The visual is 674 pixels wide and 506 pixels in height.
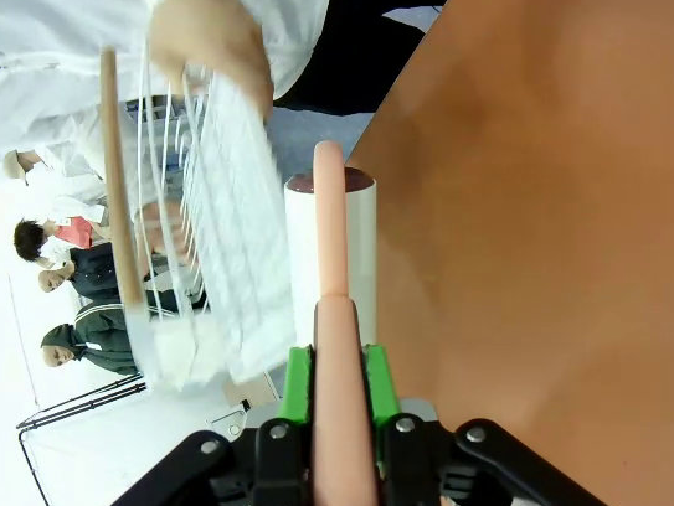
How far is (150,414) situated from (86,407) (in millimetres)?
497

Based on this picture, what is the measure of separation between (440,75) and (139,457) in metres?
3.262

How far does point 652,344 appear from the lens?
330 millimetres

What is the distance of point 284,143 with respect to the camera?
114.79 inches

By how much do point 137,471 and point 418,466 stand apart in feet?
11.118

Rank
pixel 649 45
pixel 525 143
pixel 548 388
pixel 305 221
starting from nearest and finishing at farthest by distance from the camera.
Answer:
pixel 305 221 → pixel 649 45 → pixel 525 143 → pixel 548 388

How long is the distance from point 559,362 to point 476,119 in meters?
0.274

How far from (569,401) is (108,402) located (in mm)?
3250

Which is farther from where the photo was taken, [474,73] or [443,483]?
[474,73]

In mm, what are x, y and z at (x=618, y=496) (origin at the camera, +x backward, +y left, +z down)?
(-375, -313, 268)

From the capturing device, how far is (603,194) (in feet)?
1.137

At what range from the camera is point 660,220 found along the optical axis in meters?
0.304

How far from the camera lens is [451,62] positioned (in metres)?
0.452

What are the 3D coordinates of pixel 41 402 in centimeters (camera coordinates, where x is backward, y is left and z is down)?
(-407.9, 333.2, 164.0)

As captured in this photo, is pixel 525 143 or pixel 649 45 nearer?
pixel 649 45

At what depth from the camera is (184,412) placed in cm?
311.8

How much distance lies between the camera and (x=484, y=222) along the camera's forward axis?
18.79 inches

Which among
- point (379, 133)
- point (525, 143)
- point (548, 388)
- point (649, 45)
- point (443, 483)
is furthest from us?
point (379, 133)

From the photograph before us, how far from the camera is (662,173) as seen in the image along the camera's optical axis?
0.294 metres

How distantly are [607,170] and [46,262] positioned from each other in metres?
3.069

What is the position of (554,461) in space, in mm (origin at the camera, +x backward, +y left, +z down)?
(-453, -261, 249)

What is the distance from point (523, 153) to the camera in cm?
41.1

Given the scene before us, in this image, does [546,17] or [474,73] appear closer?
[546,17]
